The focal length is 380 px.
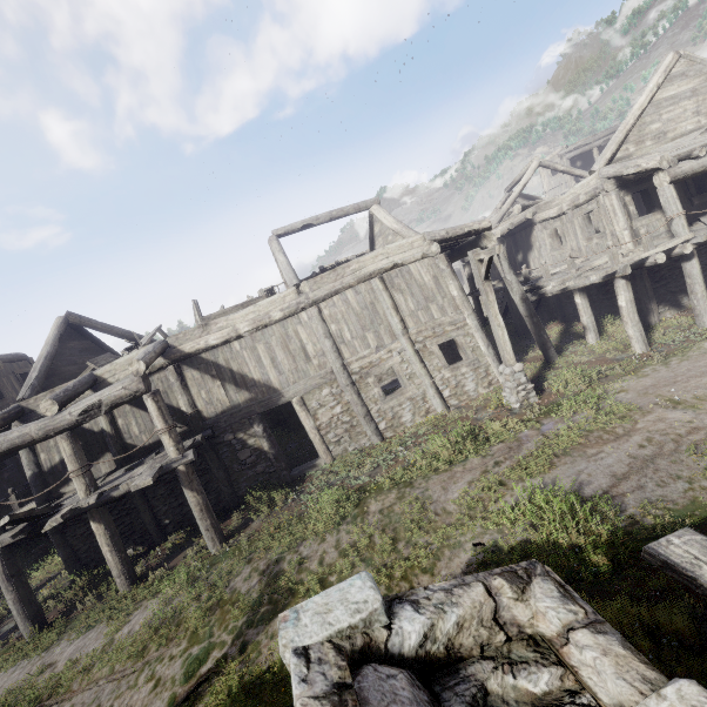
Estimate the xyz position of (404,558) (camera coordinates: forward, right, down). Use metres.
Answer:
(6.78, 0.93, 3.71)

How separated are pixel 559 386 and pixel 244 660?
32.9 ft

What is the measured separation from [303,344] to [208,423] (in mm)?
3885

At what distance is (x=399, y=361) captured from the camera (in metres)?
12.7

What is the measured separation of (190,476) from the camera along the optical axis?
9832 mm

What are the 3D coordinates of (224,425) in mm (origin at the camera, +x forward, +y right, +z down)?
(12028, -4081, 2296)

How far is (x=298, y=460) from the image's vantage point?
538 inches

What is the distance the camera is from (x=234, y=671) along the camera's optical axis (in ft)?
18.9

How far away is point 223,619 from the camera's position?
7.14m

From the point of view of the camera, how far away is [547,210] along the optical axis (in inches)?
676

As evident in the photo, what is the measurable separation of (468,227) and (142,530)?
563 inches

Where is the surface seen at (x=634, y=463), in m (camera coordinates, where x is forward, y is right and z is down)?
(6.82, 5.19, 2.02)

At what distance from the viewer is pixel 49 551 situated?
13.4 metres

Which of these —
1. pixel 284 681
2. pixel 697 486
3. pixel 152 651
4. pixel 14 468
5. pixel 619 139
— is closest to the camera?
pixel 284 681

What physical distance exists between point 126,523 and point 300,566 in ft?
23.5

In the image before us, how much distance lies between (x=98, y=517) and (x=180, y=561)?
2341 mm

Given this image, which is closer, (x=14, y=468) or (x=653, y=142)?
(x=653, y=142)

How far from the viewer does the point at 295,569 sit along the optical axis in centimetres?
773

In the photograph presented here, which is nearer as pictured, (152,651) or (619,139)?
(152,651)

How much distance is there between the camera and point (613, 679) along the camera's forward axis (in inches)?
56.8

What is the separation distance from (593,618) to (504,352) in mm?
9965

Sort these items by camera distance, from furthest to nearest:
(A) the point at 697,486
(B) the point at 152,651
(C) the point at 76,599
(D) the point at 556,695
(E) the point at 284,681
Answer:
(C) the point at 76,599 > (B) the point at 152,651 > (A) the point at 697,486 > (E) the point at 284,681 > (D) the point at 556,695
